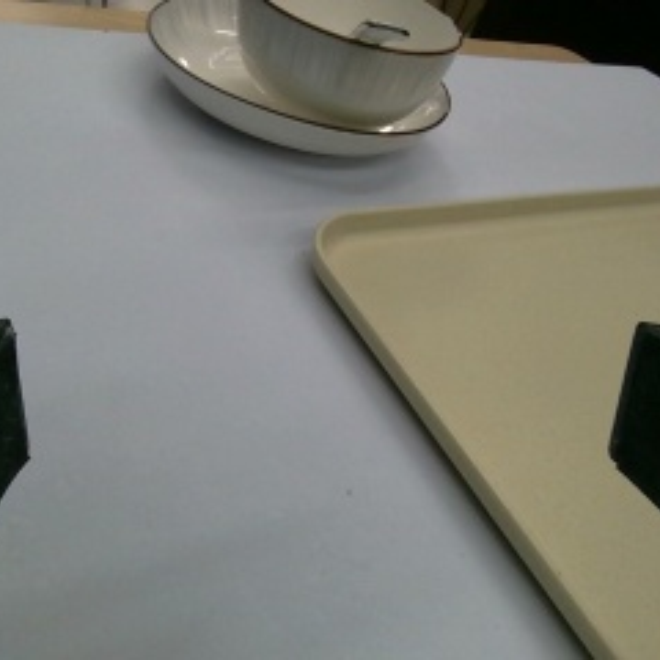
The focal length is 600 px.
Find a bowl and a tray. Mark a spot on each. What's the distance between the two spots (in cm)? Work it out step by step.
Bowl: pixel (356, 56), depth ≈ 26.3 cm
Tray: pixel (496, 295), depth ≈ 26.9 cm
Offset across the image ≈ 12.4 cm
Depth offset = 26.9 - 26.3 = 0.6 cm
Straight-line distance = sqrt(offset across the image^2 + depth offset^2) = sqrt(12.4^2 + 0.6^2) = 12.4 cm
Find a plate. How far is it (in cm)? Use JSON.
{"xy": [196, 50], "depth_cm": 36.1}
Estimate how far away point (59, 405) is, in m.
0.183
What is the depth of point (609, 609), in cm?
17.4
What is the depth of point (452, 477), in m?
0.195
